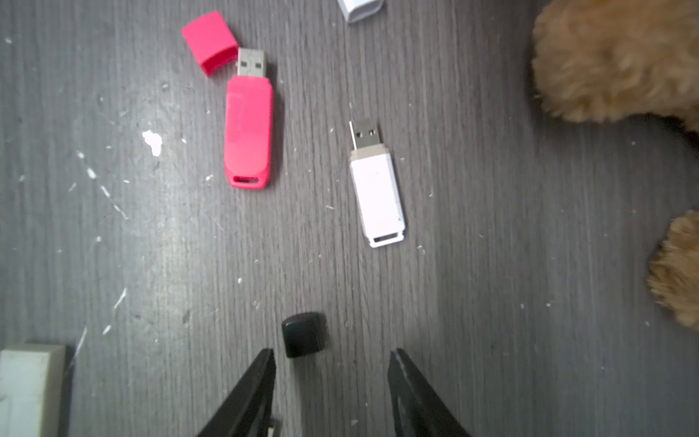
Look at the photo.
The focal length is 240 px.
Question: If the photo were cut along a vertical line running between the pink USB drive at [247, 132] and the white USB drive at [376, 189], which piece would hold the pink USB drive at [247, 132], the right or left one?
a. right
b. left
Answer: b

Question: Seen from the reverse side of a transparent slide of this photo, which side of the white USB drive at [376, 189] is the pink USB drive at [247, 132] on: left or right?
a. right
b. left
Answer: a

